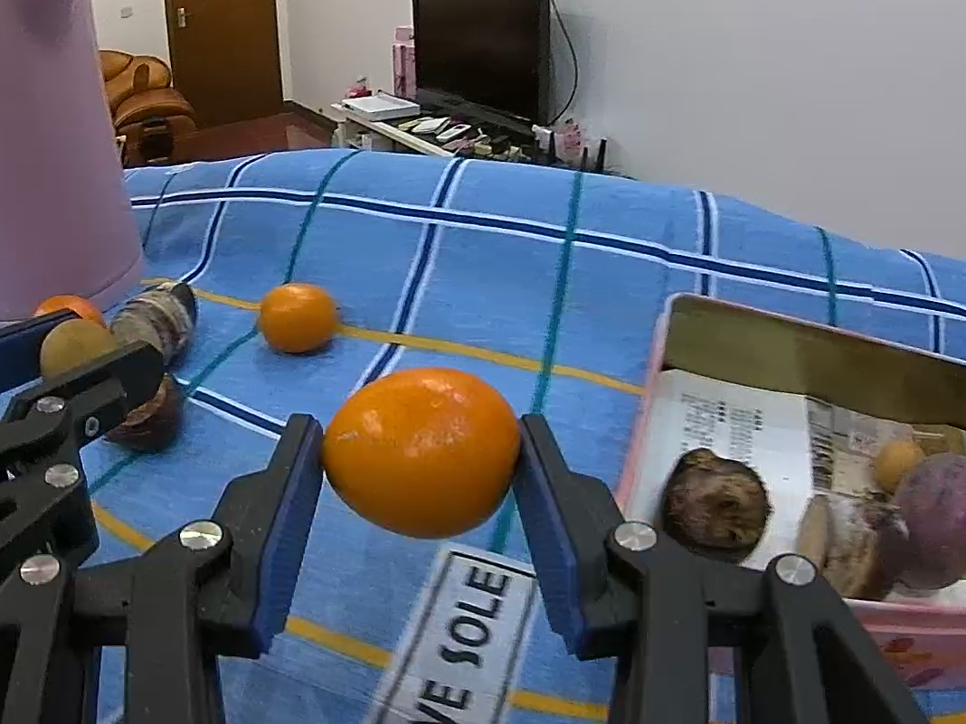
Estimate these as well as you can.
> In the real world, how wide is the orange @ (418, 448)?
3.7 cm
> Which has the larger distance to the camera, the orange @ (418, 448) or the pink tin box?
the pink tin box
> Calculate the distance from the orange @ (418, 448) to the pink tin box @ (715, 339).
20.0 cm
